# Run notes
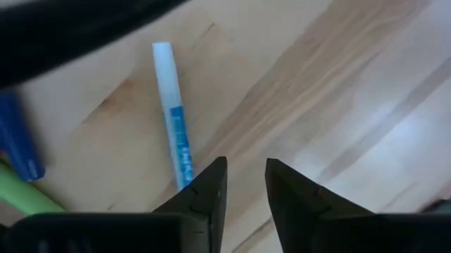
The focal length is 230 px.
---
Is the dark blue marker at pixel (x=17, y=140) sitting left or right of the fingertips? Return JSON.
{"answer": "left"}
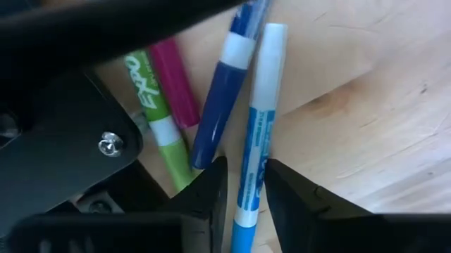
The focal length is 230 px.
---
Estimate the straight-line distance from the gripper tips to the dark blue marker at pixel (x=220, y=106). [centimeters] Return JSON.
{"answer_cm": 3.7}
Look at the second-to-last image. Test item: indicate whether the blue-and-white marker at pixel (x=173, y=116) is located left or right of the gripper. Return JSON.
{"answer": "left"}
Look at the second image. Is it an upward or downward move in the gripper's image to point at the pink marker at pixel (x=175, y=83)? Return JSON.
{"answer": "up"}
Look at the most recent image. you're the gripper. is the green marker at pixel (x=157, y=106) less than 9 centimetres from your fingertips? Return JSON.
{"answer": true}
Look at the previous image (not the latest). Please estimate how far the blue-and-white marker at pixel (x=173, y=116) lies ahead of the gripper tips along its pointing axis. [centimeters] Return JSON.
{"answer_cm": 1.9}
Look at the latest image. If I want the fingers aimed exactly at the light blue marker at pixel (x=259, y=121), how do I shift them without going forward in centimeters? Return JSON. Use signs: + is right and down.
{"right_cm": 0.3, "down_cm": -2.7}
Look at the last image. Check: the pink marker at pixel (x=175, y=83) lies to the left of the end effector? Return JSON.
{"answer": true}
